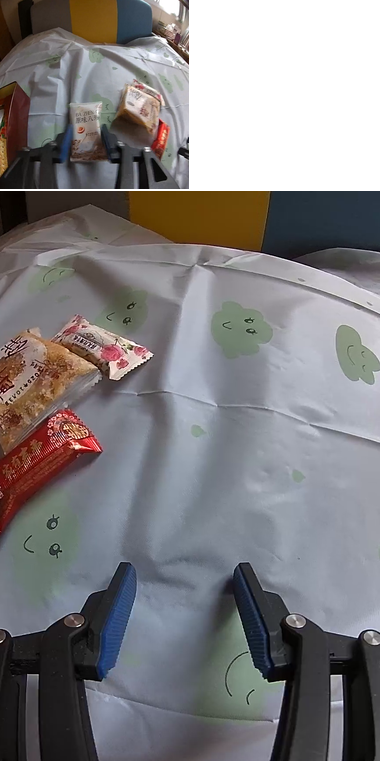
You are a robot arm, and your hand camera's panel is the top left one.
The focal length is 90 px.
<question>what depth is the white snack packet located at (86,121) at
Give it in cm. Format: JSON</question>
<answer>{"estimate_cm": 11.4}</answer>
<question>How far from the yellow-brown cake packet located at (138,108) is the floral packet located at (150,90) in cm? Format: JSON</question>
<answer>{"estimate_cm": 6.8}</answer>
<question>Let me know the depth of the floral packet located at (150,90). Give it in cm. Format: JSON</question>
<answer>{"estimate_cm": 15.7}</answer>
